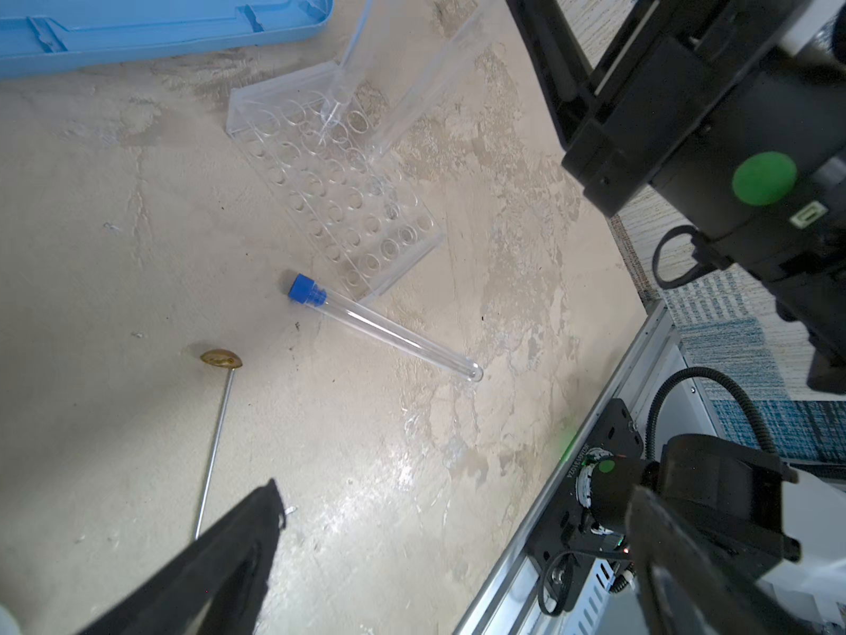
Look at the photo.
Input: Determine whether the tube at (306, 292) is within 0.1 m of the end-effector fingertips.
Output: no
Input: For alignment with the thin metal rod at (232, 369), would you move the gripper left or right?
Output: Left!
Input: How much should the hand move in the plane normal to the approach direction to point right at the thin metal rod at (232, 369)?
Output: Move 0.122 m left and 0.032 m down.
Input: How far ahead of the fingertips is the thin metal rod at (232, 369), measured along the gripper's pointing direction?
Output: 0.105 m ahead.
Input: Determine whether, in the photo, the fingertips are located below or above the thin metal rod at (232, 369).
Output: In the photo, the fingertips are below the thin metal rod at (232, 369).
